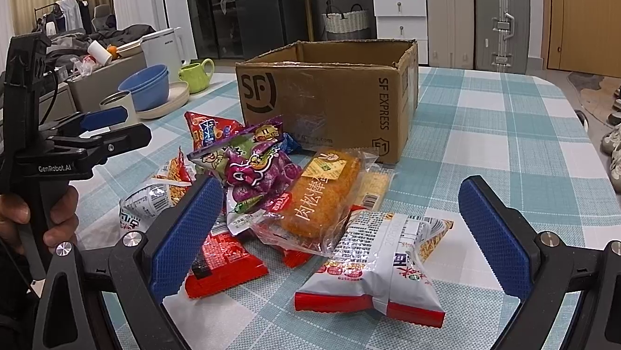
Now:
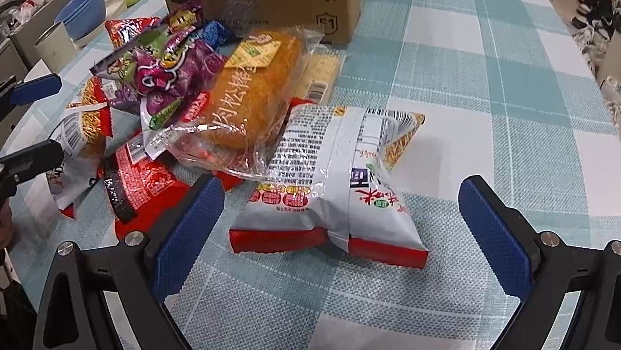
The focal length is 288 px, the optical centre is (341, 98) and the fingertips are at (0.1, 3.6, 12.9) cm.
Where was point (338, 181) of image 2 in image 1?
[385, 261]
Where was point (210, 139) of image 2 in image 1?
[287, 227]
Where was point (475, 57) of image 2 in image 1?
[502, 174]
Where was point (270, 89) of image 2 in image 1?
[338, 196]
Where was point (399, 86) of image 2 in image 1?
[436, 200]
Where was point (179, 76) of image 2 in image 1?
[265, 176]
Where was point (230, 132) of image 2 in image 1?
[308, 224]
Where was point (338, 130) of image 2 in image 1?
[387, 228]
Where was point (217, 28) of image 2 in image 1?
[287, 139]
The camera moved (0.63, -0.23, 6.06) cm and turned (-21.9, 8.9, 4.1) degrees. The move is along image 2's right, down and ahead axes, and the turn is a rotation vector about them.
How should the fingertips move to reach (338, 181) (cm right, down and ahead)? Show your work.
In image 1: (385, 261)
Lens distortion: too large to triangulate
Estimated depth ≈ 11.6 cm
Right of the camera = (x − centre x) × depth ÷ focal length = (338 − 341) × 11.6 ÷ 288 = -0.1 cm
Down from the camera = (y − centre y) × depth ÷ focal length = (181 − 98) × 11.6 ÷ 288 = 3.3 cm
From the fingertips = (right, down, depth) − fingertips = (-0.1, 3.3, 11.6) − (0.1, 3.6, 12.9) = (-0.2, -0.3, -1.3) cm
Between the fingers? yes
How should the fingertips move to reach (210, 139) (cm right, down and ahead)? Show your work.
In image 1: (287, 227)
Lens distortion: too large to triangulate
Estimated depth ≈ 14.8 cm
Right of the camera ≈ -7.3 cm
Down from the camera ≈ 2.3 cm
From the fingertips = (right, down, depth) − fingertips = (-7.3, 2.3, 14.8) − (0.1, 3.6, 12.9) = (-7.4, -1.3, 1.9) cm
Between the fingers? no
